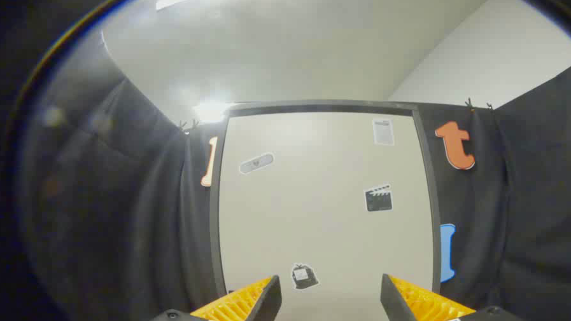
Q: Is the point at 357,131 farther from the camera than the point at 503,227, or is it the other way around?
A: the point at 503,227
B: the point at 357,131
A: A
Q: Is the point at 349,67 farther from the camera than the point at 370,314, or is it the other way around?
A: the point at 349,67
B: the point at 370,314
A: A
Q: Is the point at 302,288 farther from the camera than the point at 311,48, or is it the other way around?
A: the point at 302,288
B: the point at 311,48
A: B
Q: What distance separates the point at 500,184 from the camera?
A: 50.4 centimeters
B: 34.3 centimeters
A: A
